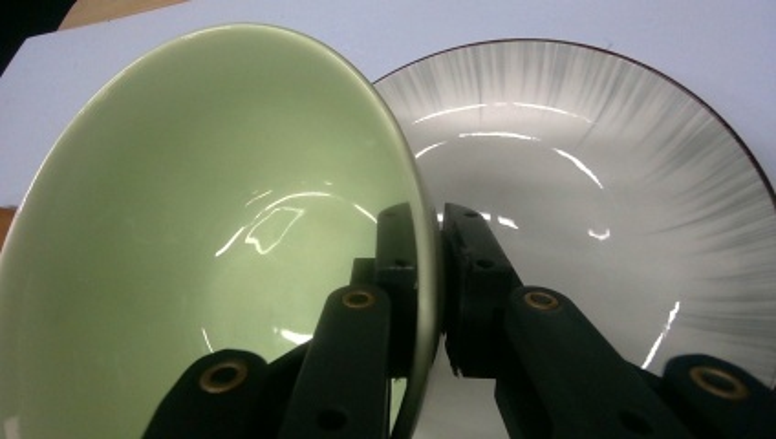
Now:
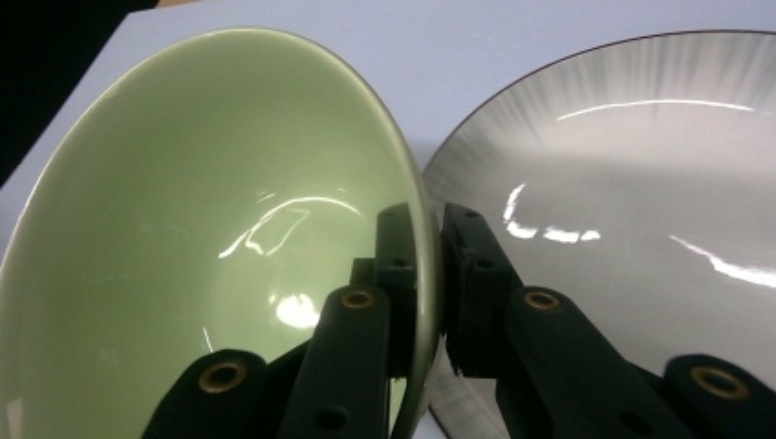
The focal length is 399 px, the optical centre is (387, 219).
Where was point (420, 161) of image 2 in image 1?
hidden
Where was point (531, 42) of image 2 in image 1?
[388, 53]
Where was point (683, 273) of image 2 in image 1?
hidden
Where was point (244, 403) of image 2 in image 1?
on the gripper
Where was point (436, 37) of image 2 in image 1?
hidden
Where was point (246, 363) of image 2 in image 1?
on the gripper
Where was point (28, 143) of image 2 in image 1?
out of view
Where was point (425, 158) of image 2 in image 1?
hidden
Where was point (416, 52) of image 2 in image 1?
hidden
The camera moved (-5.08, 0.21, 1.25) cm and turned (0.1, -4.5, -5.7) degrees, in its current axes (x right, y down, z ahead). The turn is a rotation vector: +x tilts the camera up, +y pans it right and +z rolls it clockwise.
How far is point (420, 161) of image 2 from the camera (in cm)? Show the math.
Match in image 1: hidden, so can't triangulate
Estimated depth ≈ 21.8 cm
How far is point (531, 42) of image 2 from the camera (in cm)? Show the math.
Match in image 1: (388, 53)
Lens distortion: small
Corrected for the turn = (388, 53) rotated by (-0.1, 4.5, 5.7) degrees = (436, 55)
Parallax in x = 436 - 531 = -95 px
Pixels from centre = 436 - 387 = 49 px
Depth = (focal length · move right - pixels from centre · move ahead) / parallax = (399 · (-5.08) - 49 · 1.25) / (-95) = (-2026.92 - 61.25) / (-95) = -2088.17 / (-95) = 22.0 cm
